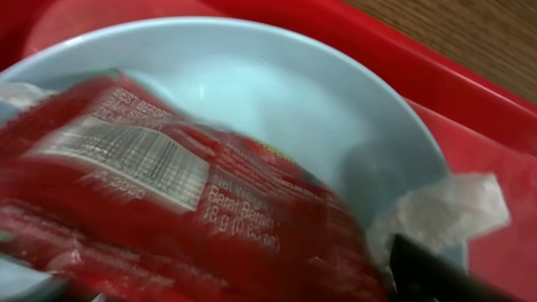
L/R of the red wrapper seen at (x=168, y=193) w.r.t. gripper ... left
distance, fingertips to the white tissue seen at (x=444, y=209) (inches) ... 2
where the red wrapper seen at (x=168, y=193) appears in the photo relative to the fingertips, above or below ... above
